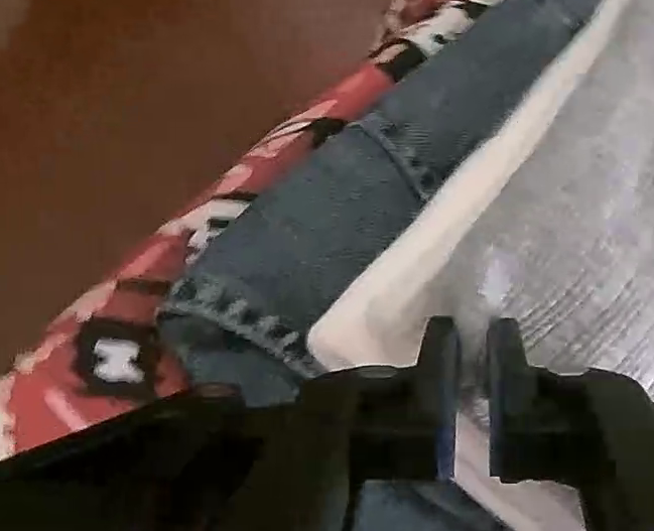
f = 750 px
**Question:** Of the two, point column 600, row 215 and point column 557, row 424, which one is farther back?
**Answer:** Point column 600, row 215

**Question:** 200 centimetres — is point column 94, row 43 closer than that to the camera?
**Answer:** Yes

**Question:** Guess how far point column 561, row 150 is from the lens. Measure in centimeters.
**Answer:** ~18.1 centimetres

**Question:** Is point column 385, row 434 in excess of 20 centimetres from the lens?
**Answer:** No

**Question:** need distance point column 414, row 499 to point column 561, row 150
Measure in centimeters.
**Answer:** ~11.5 centimetres

